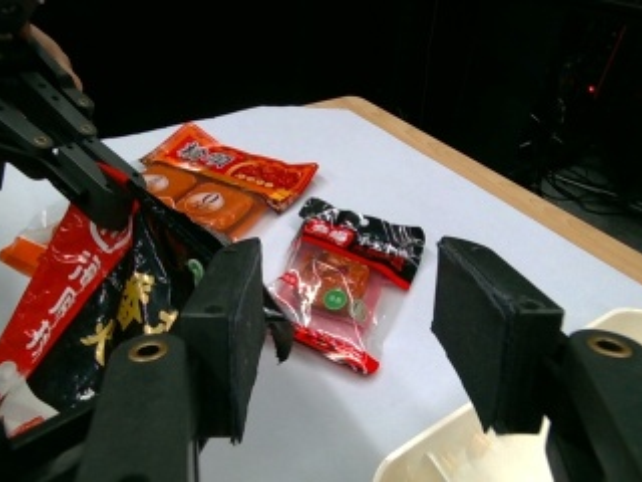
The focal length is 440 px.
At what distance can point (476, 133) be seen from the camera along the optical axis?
1645 millimetres

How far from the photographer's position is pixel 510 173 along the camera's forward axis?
1662 mm

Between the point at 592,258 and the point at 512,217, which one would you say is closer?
the point at 592,258

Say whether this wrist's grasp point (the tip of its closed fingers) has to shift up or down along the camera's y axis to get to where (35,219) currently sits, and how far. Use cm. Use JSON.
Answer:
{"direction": "up", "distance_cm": 2.5}

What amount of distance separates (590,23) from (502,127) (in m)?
0.534

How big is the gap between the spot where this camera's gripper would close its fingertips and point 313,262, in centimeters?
23.1

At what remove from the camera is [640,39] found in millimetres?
1599

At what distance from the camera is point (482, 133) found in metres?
1.634

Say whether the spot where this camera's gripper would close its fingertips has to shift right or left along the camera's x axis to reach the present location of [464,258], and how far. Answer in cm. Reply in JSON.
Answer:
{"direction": "right", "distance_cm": 2.3}

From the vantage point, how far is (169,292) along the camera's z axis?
0.177 m

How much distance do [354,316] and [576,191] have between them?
5.879ft

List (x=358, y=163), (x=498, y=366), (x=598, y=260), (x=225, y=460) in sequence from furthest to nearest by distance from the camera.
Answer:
(x=358, y=163) > (x=598, y=260) > (x=225, y=460) > (x=498, y=366)

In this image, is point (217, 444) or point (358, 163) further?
point (358, 163)

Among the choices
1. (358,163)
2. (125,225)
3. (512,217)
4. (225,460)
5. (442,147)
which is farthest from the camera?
(442,147)

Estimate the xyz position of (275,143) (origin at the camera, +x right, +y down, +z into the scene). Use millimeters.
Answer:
(-56, -122, 544)

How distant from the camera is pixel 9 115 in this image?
18.9 cm

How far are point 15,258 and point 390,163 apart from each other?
389 mm

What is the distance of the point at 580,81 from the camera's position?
1764mm

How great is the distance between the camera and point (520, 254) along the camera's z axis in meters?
0.400

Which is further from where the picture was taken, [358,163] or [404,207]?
[358,163]

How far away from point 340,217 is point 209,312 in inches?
13.40

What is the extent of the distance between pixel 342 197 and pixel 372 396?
23.0cm

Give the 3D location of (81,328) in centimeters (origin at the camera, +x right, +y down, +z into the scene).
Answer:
(-10.2, 3.7, 18.3)

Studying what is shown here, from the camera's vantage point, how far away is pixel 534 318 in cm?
7.1

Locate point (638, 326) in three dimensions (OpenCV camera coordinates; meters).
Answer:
(0.201, 0.054, 0.277)

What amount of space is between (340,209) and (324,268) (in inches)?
3.51

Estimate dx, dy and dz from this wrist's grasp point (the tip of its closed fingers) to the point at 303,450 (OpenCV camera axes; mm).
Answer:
(-16, 114, 138)
